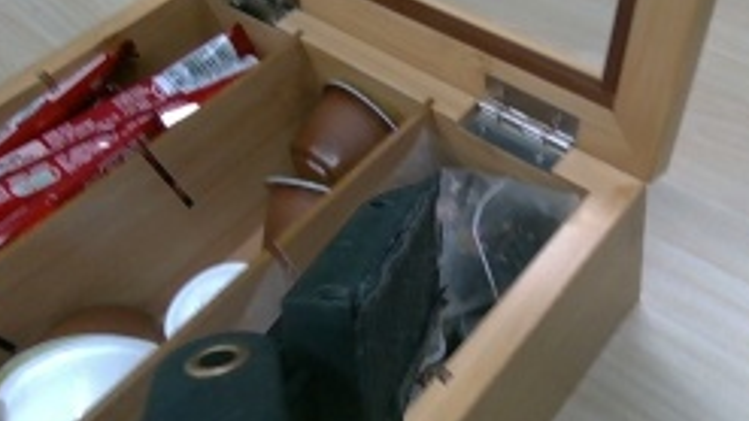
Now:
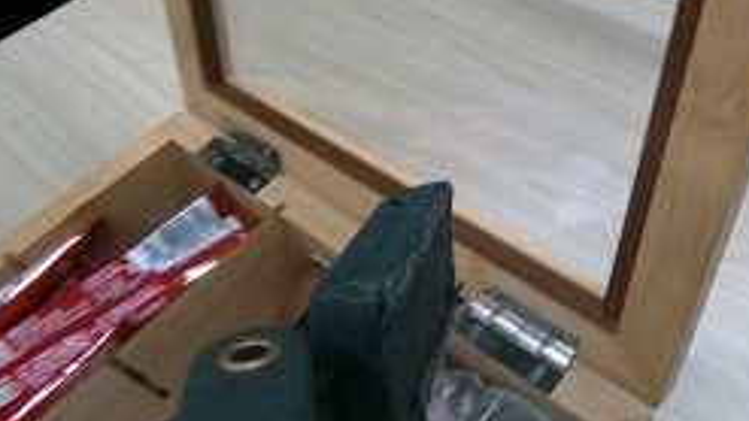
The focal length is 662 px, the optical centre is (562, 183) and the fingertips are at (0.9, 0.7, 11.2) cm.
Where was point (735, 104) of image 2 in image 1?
out of view
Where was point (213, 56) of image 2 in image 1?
out of view
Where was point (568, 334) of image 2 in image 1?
[568, 119]
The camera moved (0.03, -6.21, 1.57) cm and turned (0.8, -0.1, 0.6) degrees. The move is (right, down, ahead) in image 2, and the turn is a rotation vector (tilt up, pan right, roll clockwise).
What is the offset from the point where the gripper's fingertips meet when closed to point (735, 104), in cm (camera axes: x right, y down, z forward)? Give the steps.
In image 1: out of view, so can't triangulate
Depth by eye: about 13.4 cm
Right of the camera = (x - centre x) * depth / focal length = (735 - 562) * 13.4 / 662 = 3.5 cm
Down from the camera = (y - centre y) * depth / focal length = (104 - 183) * 13.4 / 662 = -1.6 cm
Offset = (right, down, depth) - fingertips = (3.5, -1.6, 13.4) - (0.9, 0.7, 11.2) = (2.6, -2.3, 2.2) cm
Would the fingertips close on that exact spot? no
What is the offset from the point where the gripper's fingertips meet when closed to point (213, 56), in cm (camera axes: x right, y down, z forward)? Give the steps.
In image 1: out of view, so can't triangulate
Depth by eye: about 25.5 cm
Right of the camera: about -13.6 cm
Down from the camera: about -5.0 cm
Offset = (right, down, depth) - fingertips = (-13.6, -5.0, 25.5) - (0.9, 0.7, 11.2) = (-14.5, -5.7, 14.3) cm
Would the fingertips close on that exact spot? no
